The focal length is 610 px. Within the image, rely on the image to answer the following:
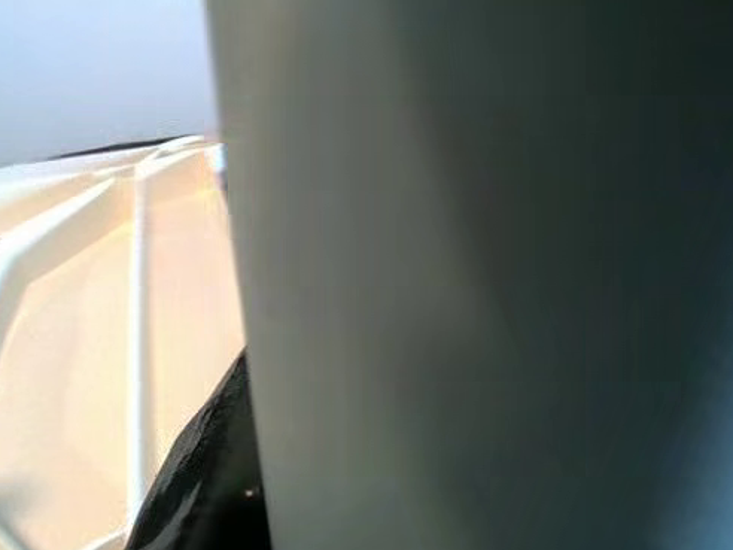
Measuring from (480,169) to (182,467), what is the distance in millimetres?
42

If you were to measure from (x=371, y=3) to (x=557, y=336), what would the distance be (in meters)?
0.032

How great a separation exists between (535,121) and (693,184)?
0.50 inches

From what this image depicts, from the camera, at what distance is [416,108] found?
4.9 cm

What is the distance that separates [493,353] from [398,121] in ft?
0.069

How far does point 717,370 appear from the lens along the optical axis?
0.156 feet

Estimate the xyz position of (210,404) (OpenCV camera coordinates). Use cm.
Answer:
(-1.7, 1.4, 6.9)

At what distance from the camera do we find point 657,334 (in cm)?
4.7

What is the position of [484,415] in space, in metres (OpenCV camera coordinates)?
(0.010, 0.012, 0.052)

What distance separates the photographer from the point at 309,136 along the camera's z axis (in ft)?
0.187

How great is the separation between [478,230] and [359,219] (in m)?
0.011

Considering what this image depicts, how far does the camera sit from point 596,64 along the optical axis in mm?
43

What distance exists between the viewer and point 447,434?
0.053m

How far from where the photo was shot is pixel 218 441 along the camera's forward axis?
6.3 centimetres

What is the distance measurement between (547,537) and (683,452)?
1.4cm

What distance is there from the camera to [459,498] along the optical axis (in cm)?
5.4

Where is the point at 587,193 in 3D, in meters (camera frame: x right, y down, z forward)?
(0.017, -0.006, 0.046)

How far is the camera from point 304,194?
5.7 cm
